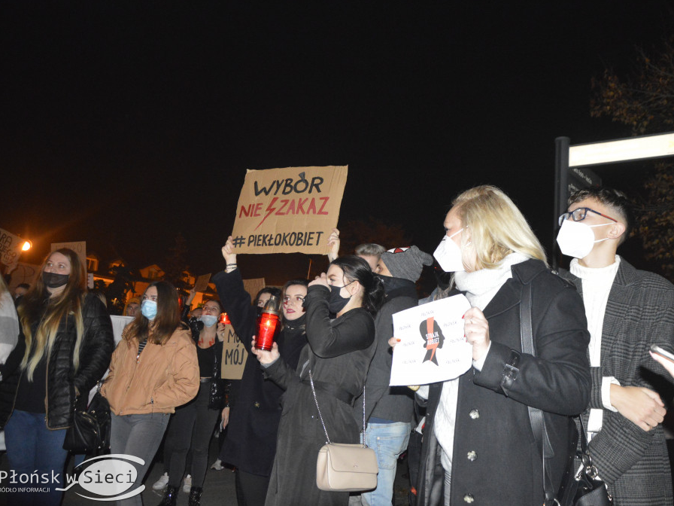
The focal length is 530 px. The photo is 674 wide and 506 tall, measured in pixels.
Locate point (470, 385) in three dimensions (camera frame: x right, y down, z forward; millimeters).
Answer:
(573, 569, 2255)

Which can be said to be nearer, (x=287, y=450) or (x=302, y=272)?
(x=287, y=450)

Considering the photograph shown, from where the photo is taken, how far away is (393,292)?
4398 millimetres

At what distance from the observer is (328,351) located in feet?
11.3

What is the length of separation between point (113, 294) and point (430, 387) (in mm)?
12276

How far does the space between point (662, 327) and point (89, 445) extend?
423 centimetres

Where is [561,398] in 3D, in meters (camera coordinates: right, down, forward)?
(0.85, 0.55, 1.97)

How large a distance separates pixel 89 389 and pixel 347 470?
259 cm

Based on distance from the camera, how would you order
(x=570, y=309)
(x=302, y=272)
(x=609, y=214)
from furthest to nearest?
(x=302, y=272)
(x=609, y=214)
(x=570, y=309)

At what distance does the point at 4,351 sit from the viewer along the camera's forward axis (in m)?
4.22

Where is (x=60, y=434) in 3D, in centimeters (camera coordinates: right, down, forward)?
(-223, 146, 435)

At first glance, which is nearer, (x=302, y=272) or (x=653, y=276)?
(x=653, y=276)

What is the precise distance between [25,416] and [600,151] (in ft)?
17.1

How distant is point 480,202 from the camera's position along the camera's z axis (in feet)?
8.05

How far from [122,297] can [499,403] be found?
45.8 feet

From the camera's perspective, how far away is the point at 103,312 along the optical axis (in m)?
4.87

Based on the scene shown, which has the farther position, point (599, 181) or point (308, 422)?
point (599, 181)

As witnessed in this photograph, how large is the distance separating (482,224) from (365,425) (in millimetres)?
2138

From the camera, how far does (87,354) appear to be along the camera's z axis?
4.68m

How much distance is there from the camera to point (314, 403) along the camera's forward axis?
139 inches

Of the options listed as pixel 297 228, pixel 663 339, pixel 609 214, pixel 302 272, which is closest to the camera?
pixel 663 339

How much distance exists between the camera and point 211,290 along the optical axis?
137 ft

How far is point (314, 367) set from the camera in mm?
3625
